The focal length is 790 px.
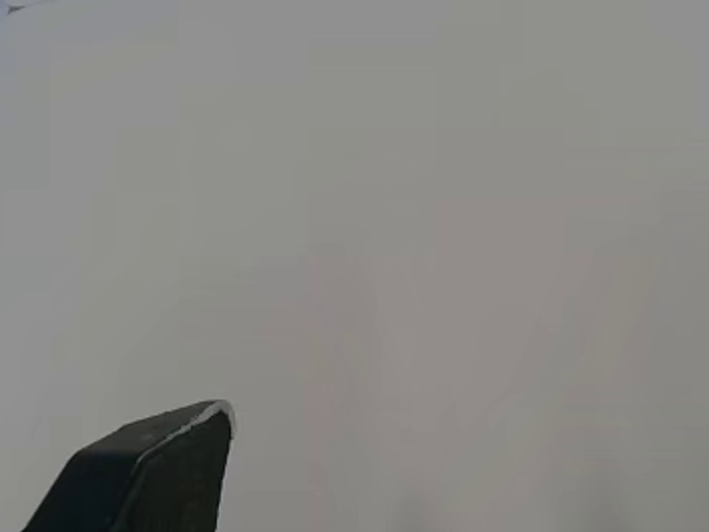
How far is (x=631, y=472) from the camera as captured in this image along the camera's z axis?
0.143m

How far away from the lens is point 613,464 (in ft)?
0.476

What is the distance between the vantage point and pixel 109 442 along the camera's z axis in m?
0.080

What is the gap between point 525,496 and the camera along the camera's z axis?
0.484ft

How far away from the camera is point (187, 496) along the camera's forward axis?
0.275ft

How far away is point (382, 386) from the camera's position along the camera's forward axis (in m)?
0.173

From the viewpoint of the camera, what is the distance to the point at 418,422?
0.541 ft

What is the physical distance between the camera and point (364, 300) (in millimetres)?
192
